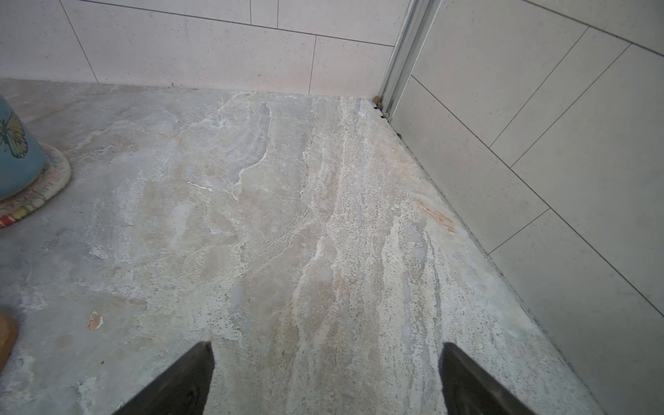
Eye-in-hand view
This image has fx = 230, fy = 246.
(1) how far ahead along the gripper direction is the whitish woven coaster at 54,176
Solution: Estimated 13.8 cm.
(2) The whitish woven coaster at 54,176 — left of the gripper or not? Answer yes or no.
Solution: Yes.
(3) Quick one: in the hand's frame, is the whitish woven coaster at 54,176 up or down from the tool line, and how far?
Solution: The gripper should go 3.2 cm up.
